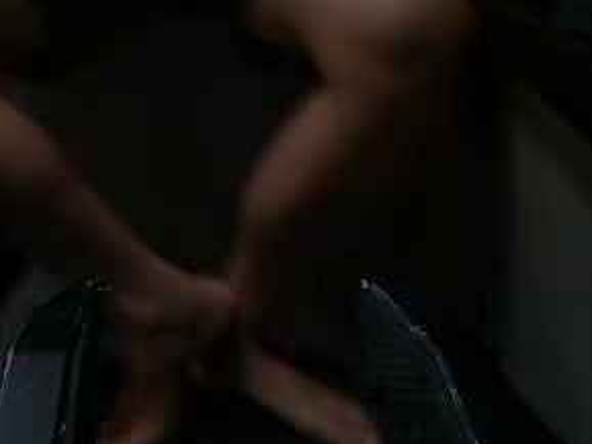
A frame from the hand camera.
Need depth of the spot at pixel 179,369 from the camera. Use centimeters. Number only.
81.9
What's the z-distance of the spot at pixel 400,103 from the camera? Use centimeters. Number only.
66.1
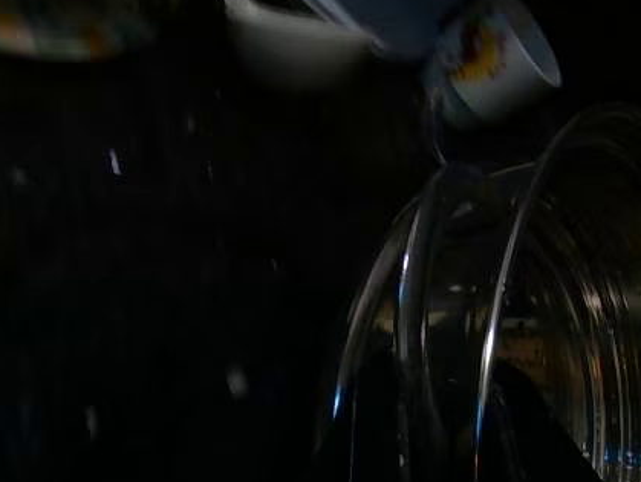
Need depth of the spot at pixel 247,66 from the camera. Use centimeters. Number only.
29.8
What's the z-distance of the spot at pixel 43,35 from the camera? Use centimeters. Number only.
22.8
